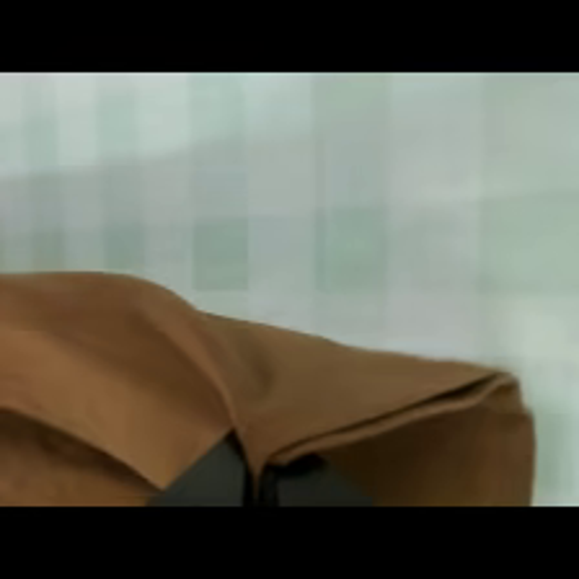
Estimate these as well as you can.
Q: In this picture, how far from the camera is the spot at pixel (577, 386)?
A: 0.235 m
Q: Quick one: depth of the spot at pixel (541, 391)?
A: 0.244 m
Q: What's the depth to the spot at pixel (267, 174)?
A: 0.312 m
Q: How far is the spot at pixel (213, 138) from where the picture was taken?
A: 0.331 m
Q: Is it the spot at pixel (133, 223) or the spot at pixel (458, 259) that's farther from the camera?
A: The spot at pixel (133, 223)
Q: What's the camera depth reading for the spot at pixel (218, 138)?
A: 0.329 m
